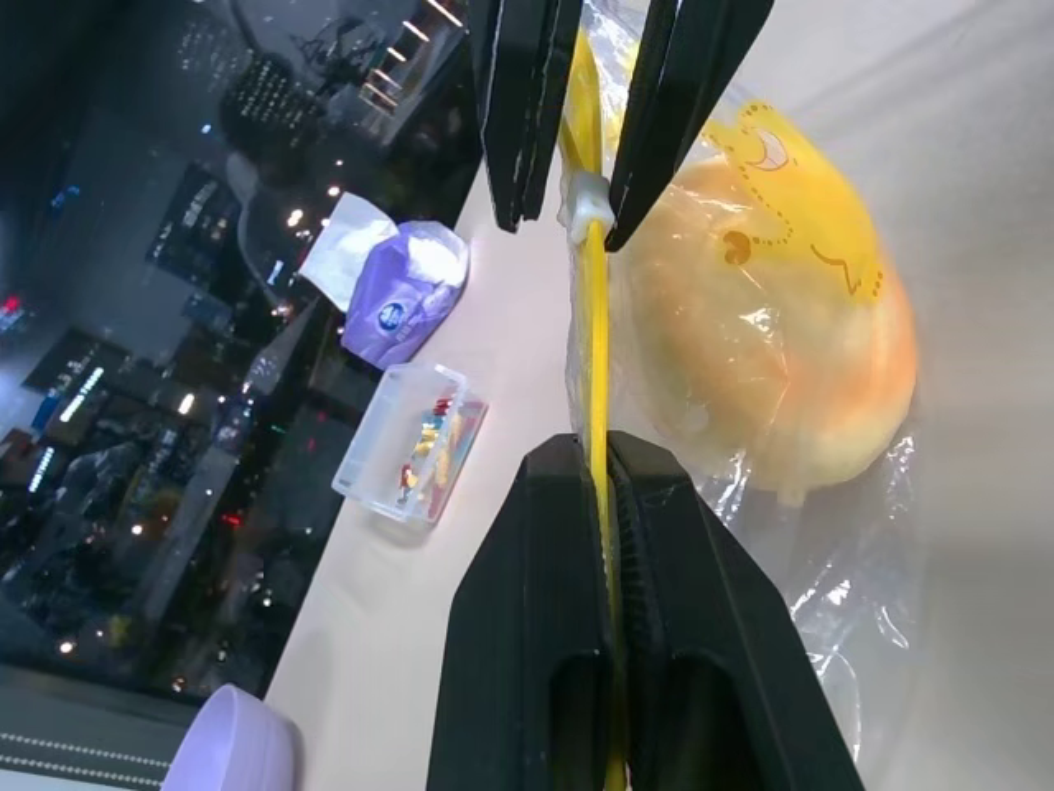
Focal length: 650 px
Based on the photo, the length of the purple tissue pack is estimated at 13.2 centimeters.
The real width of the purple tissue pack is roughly 8.0 centimeters.
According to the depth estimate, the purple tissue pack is 53.3 centimeters from the camera.
